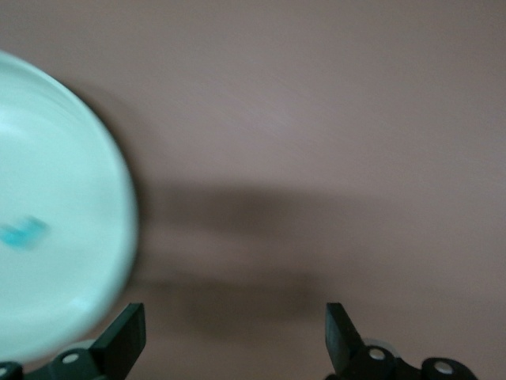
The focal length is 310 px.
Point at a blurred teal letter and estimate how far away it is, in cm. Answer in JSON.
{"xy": [23, 233], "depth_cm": 21.0}
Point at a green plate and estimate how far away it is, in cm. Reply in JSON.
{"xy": [72, 158], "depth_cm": 20.4}
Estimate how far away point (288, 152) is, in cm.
21.7
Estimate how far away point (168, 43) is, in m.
0.207
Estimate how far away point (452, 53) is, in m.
0.213
